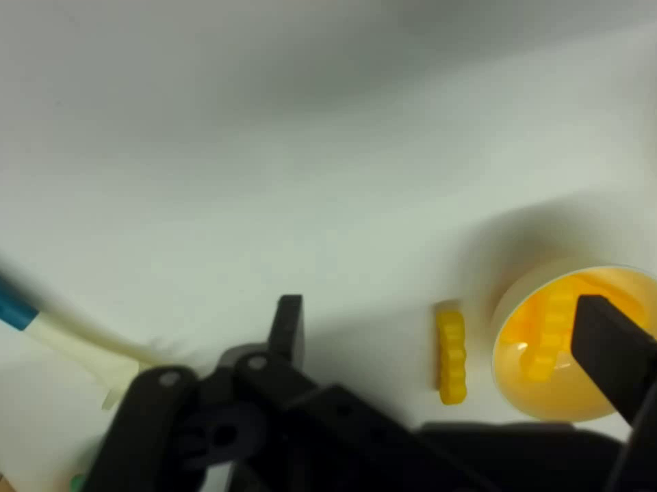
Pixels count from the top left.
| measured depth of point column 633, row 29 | 193 mm. |
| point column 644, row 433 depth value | 84 mm. |
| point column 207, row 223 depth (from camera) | 222 mm. |
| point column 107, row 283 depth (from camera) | 233 mm. |
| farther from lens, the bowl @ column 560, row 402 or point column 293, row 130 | The bowl @ column 560, row 402. |
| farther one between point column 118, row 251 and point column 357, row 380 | Point column 357, row 380. |
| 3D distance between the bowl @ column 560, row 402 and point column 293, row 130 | 179 mm. |
